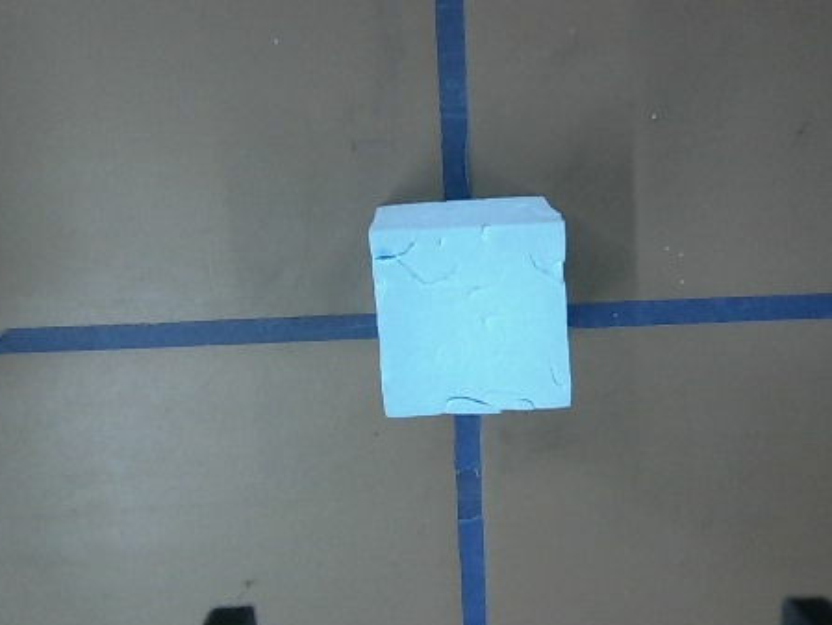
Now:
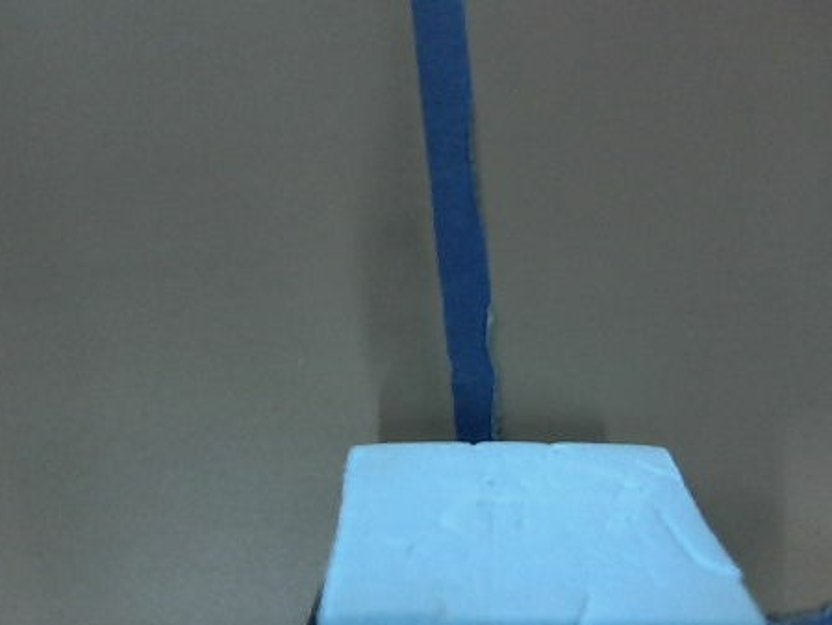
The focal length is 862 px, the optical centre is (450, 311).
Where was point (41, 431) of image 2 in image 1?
out of view
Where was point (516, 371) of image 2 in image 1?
out of view
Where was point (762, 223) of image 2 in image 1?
out of view
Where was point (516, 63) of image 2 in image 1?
out of view
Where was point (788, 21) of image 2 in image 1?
out of view
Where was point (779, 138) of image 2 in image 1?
out of view
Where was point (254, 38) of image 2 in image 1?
out of view
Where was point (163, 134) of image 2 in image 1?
out of view
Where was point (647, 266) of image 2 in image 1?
out of view
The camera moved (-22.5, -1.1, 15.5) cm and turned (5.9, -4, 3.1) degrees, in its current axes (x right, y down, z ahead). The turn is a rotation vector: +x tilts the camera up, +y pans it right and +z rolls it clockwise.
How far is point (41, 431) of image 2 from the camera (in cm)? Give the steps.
Match in image 1: out of view, so can't triangulate
Depth: about 18.4 cm
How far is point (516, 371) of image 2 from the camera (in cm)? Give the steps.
Match in image 1: out of view, so can't triangulate
Depth: about 17.7 cm
